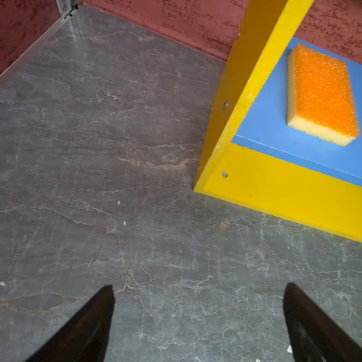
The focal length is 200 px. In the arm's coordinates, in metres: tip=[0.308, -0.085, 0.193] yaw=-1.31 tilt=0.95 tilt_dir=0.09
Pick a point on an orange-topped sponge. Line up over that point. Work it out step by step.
Orange-topped sponge: at (321, 91)
Spot straight below the gripper: (162, 293)
Error right in the picture ≈ 0.145 m
Error up in the picture ≈ 0.181 m
Picture right, in the arm's axes = (cos(yaw), sin(yaw)) = (cos(-1.31), sin(-1.31)) = (0.258, -0.966)
Picture up, in the arm's axes = (-sin(yaw), cos(yaw)) = (0.966, 0.258)
Move = error right * picture right + error up * picture up = 0.145 * (0.258, -0.966) + 0.181 * (0.966, 0.258) = (0.212, -0.093) m
Target = tip + move = (0.308, -0.085) + (0.212, -0.093) = (0.520, -0.178) m
Distance to move = sqrt(0.212^2 + (-0.093)^2) = 0.232 m
Lined up already (within 0.02 m)? 0.232 >= 0.02, so no
